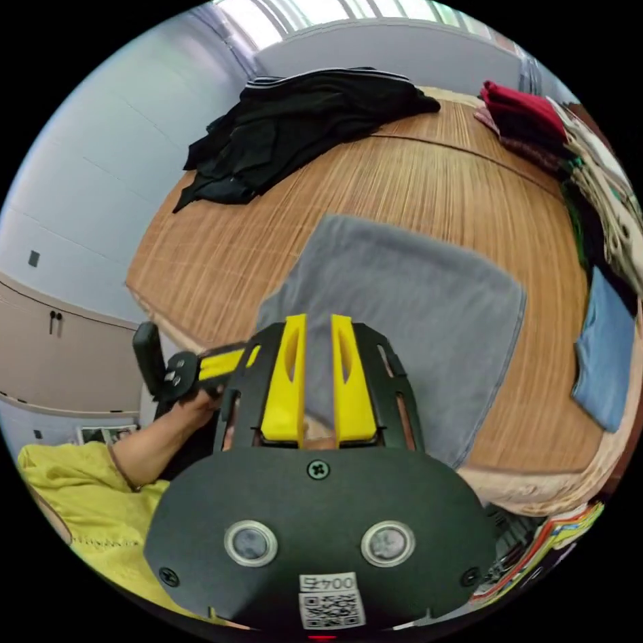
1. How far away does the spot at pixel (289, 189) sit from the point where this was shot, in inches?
16.9
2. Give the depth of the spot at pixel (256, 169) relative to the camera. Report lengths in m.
0.443
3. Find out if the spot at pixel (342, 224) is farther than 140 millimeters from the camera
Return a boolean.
true
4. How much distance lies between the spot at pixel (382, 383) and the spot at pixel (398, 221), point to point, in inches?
13.5
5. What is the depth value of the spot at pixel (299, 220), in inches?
15.2
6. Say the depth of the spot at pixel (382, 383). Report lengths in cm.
7.6
